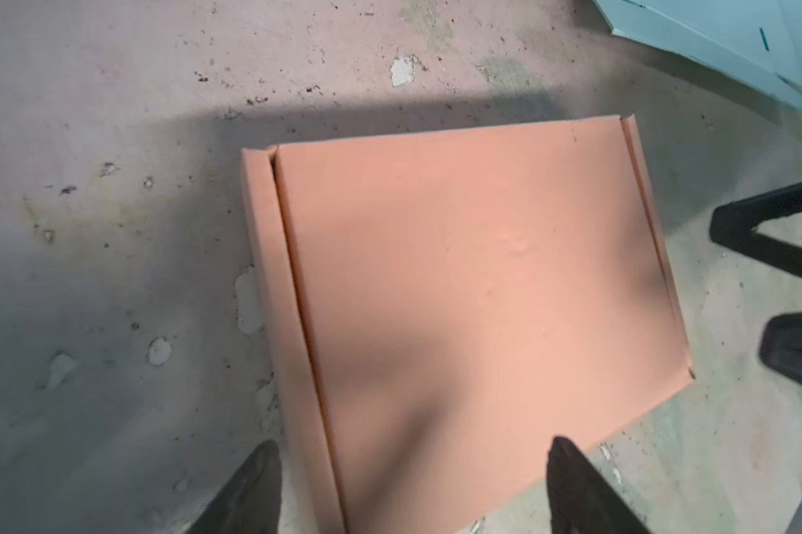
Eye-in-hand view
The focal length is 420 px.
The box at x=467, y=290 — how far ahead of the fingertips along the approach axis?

Estimated 1.7 inches.

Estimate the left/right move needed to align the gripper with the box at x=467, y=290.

Around 0.7 inches right.

